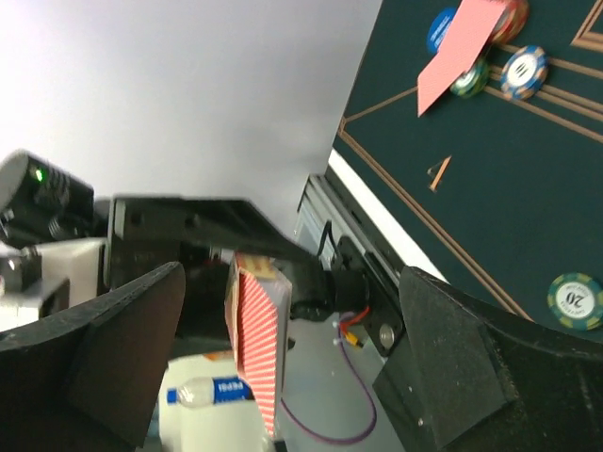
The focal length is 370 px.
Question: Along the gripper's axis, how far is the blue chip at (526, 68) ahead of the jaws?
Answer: 0.232 meters.

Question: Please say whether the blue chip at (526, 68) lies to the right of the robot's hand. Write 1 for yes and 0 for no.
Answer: 1

